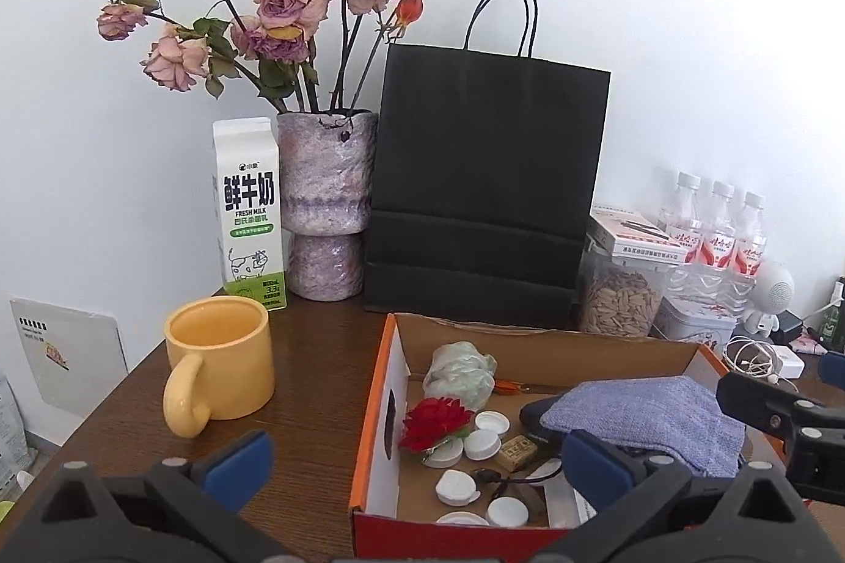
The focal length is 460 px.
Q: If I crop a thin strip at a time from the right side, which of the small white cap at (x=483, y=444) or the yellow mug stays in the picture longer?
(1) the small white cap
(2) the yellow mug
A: 2
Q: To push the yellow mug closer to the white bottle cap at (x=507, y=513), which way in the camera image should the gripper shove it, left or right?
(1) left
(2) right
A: 2
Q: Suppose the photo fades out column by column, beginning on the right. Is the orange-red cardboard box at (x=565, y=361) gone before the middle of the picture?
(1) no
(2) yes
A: 2
